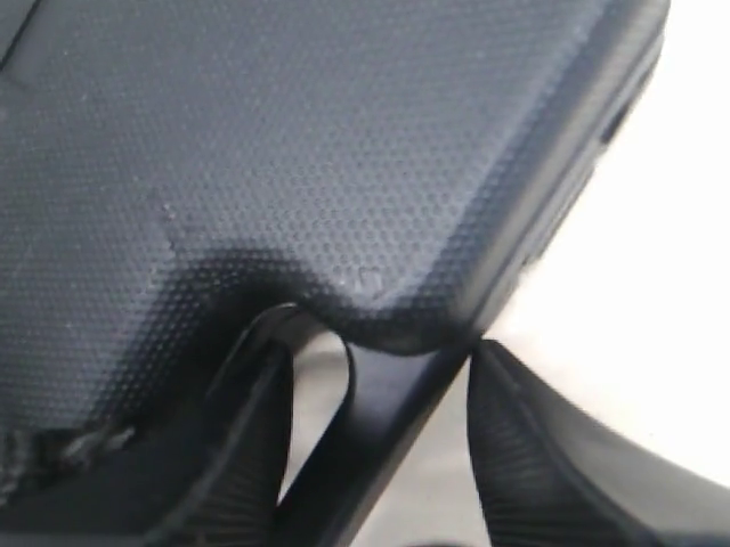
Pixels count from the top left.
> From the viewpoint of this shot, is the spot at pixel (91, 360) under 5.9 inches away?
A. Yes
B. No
A
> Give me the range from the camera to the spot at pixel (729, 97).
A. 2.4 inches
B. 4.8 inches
B
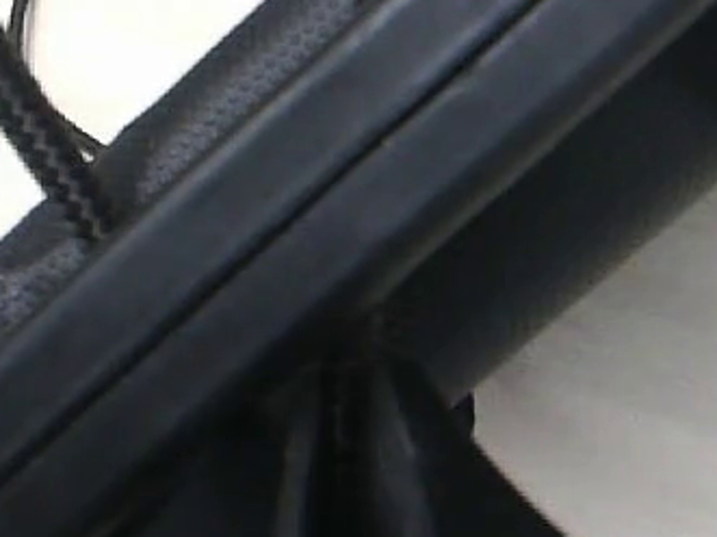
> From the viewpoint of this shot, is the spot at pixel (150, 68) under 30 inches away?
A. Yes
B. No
A
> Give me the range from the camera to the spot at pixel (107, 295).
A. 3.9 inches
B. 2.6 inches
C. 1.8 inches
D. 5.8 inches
A
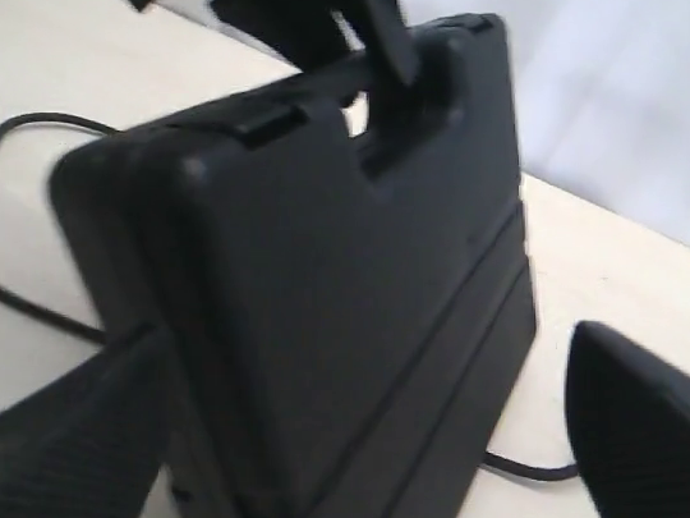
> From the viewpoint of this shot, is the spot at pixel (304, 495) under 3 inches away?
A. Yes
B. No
B
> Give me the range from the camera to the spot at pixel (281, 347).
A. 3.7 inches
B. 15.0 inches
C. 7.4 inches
C
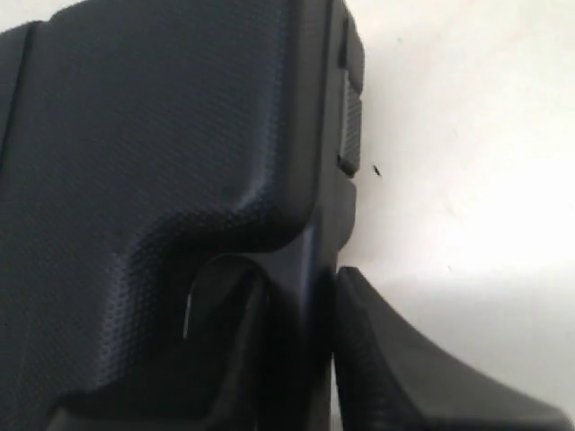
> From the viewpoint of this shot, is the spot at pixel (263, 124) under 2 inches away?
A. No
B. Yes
A
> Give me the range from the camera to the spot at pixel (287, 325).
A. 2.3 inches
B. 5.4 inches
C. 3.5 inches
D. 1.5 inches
C
